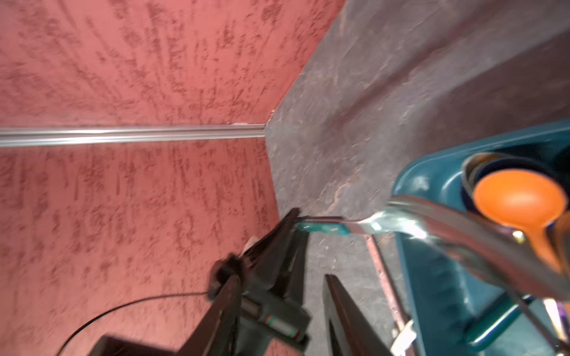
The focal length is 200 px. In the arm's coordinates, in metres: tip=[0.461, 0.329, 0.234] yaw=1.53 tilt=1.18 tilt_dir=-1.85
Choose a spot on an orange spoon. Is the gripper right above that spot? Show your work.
Orange spoon: pixel (517, 197)
Where the gripper would land: (484, 221)
Offset right in the image ≈ 0.017 m
Offset up in the image ≈ 0.027 m
Image right, in the arm's axes = (cos(yaw), sin(yaw)) = (cos(1.53), sin(1.53)) = (0.041, 0.999)
Image up, in the arm's axes = (-sin(yaw), cos(yaw)) = (-0.999, 0.041)
Move = offset right × image right + offset up × image up = 0.017 × (0.041, 0.999) + 0.027 × (-0.999, 0.041) = (-0.026, 0.018) m
Goal = tip + move = (0.461, 0.329) + (-0.026, 0.018) = (0.435, 0.347) m
Length of the move = √((-0.026)² + 0.018²) = 0.032 m
Lined up (within 0.02 m)? 0.032 ≥ 0.02, so no
